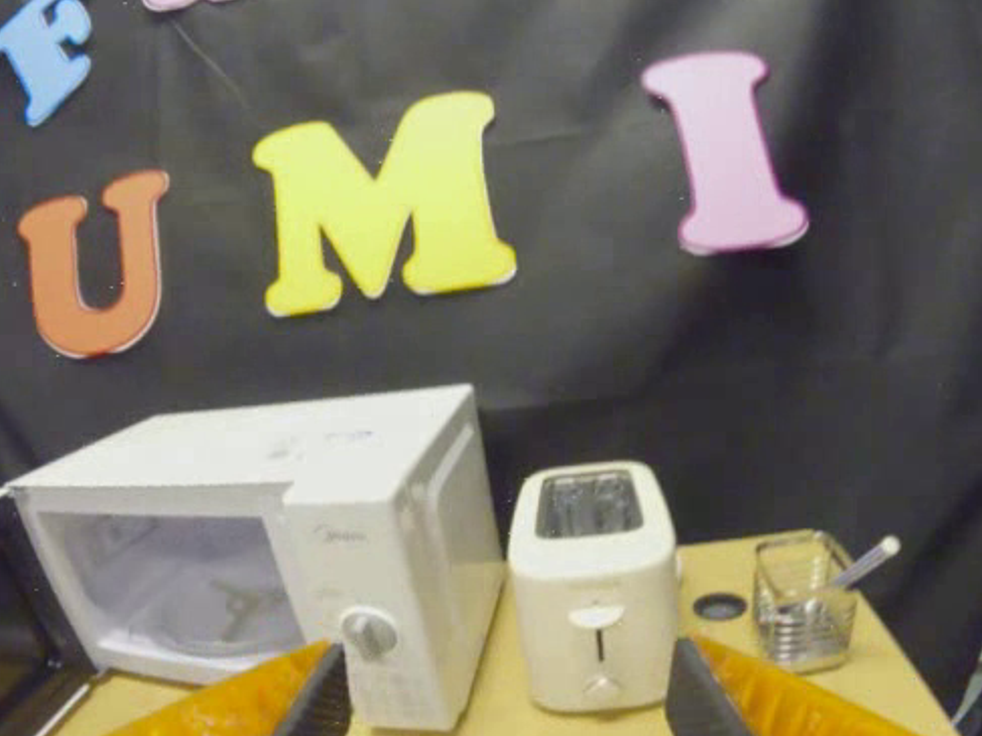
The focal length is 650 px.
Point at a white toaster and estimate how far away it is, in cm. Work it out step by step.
Position in the image: (595, 561)
Edges: (513, 593), (678, 580)
Apparent size = sqrt((678 - 513)^2 + (593 - 580)^2) = 166 px
True size: about 12.2 cm
Depth = focal length * true size / apparent size = 650 * 12.2 / 166 = 47.8 cm
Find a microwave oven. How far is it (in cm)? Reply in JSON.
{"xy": [265, 507], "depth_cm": 44.6}
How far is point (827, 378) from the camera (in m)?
0.784
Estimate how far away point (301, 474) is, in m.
0.465
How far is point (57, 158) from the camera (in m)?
0.842
